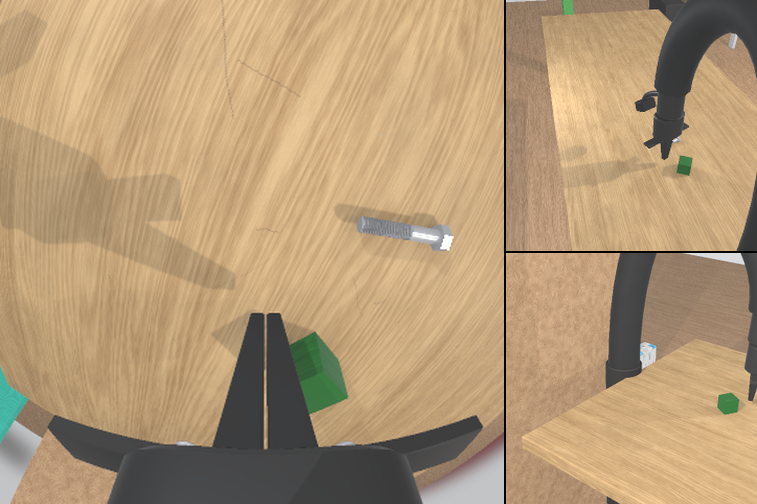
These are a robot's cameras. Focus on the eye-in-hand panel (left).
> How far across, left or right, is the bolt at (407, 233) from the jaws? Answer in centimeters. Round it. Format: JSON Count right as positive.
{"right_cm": 7}
